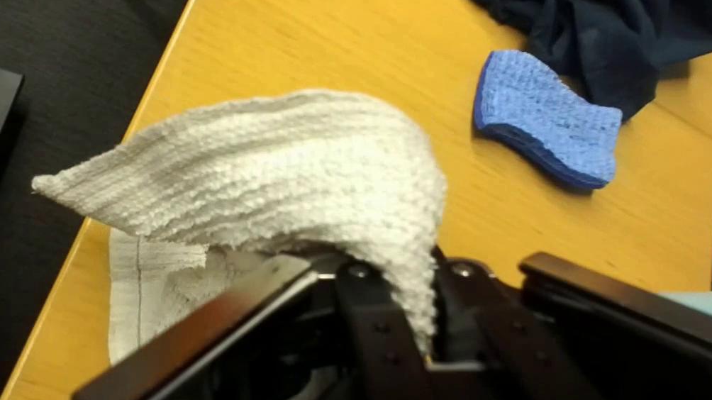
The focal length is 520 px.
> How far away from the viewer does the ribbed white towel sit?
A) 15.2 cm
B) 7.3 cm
A
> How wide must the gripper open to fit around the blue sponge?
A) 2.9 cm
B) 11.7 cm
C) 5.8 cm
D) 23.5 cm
C
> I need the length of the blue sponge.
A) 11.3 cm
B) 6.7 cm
A
